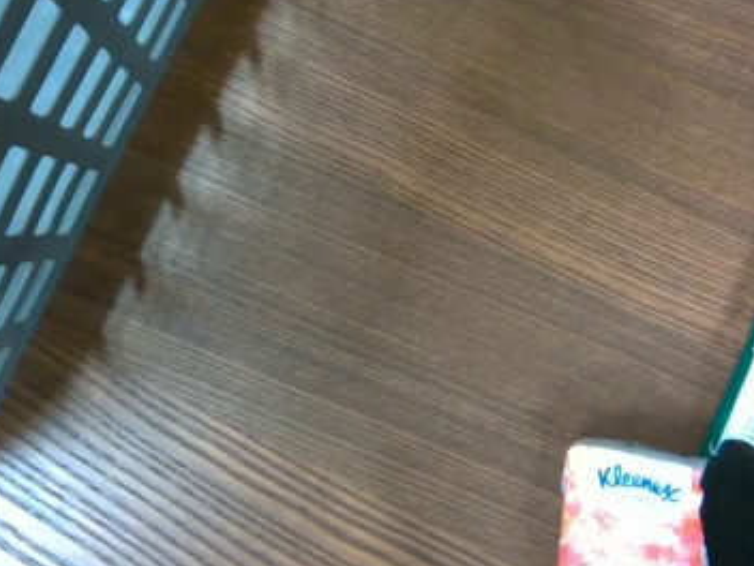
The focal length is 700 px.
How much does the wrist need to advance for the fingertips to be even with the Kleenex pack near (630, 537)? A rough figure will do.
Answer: around 114 millimeters
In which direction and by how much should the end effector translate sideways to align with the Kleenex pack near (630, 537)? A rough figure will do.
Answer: right 107 millimeters
